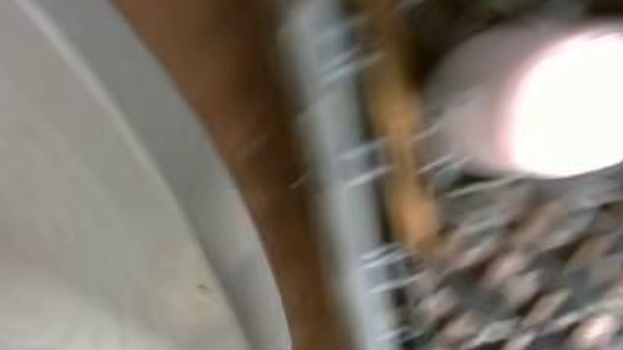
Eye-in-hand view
What distance separates the spot at pixel (363, 78) from the camera?
Answer:
approx. 304mm
What distance separates the spot at pixel (365, 329) from the camera?
Answer:
approx. 282mm
What distance separates the spot at pixel (313, 119) from the camera?
Answer:
approx. 271mm
What distance separates the spot at pixel (391, 98) from the camera?
Answer:
approx. 295mm
What distance separates the spot at pixel (376, 238) from the camera?
Answer:
approx. 312mm
